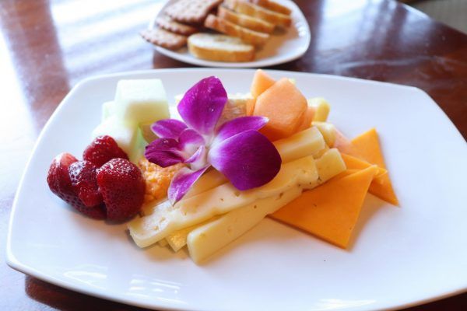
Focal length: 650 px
How long is the bread slice seen at [219, 47] in reality? (in cm) Tell me briefly.
Answer:
I make the bread slice seen at [219, 47] about 4.7 cm.
I'd like the distance from the camera to the red strawberry seen at [67, 187]. (in cm) Tell me briefly.
Answer:
Close to 31.9 cm.
